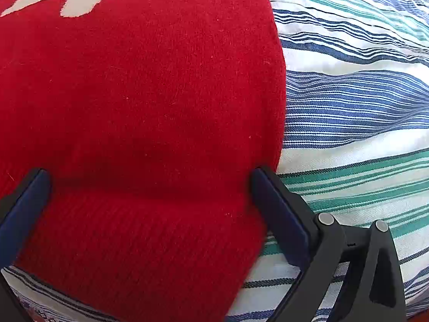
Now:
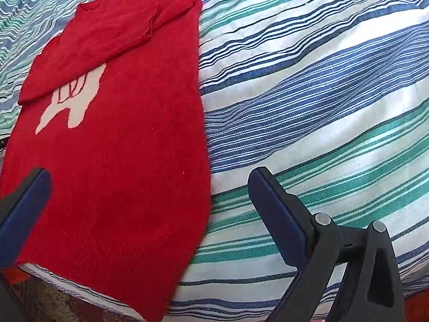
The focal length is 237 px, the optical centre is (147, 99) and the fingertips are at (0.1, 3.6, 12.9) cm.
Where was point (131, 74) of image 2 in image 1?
out of view
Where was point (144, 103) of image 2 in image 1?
[197, 24]
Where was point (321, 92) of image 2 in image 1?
[393, 99]
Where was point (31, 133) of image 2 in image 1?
out of view
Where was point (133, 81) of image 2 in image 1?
out of view
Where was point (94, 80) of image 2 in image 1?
out of view
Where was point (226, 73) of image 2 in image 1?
[306, 38]
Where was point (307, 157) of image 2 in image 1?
[383, 155]
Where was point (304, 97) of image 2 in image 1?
[381, 96]
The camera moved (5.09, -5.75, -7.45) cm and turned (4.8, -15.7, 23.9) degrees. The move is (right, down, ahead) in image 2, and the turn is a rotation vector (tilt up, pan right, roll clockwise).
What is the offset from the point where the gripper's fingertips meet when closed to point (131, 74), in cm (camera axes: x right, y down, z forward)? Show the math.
In image 1: out of view, so can't triangulate
Depth ≈ 24.7 cm
Right of the camera = (x − centre x) × depth / focal length = (131 − 147) × 24.7 / 237 = -1.7 cm
Down from the camera = (y − centre y) × depth / focal length = (74 − 99) × 24.7 / 237 = -2.6 cm
Offset = (right, down, depth) − fingertips = (-1.7, -2.6, 24.7) − (0.1, 3.6, 12.9) = (-1.8, -6.2, 11.8) cm
Between the fingers? no
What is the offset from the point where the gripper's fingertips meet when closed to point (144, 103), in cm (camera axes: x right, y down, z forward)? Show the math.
In image 1: (197, 24)
Lens distortion: small
Corrected for the turn = (197, 24) rotated by (-4.8, 15.7, -23.9) degrees = (232, 12)
Shift in y = 12 − 103 = -91 px
Pixels from centre = 12 − 99 = -87 px
Depth = (focal length × move down − pixels from centre × move ahead) / shift = (237 × (-5.75) − (-87) × (-7.45)) / (-91) = (-1362.75 − 648.15) / (-91) = -2010.9 / (-91) = 22.1 cm
Right of the camera = (x − centre x) × depth / focal length = (144 − 147) × 22.1 / 237 = -0.3 cm
Down from the camera = (y − centre y) × depth / focal length = (103 − 99) × 22.1 / 237 = 0.4 cm
Offset = (right, down, depth) − fingertips = (-0.3, 0.4, 22.1) − (0.1, 3.6, 12.9) = (-0.4, -3.2, 9.2) cm
Between the fingers? no
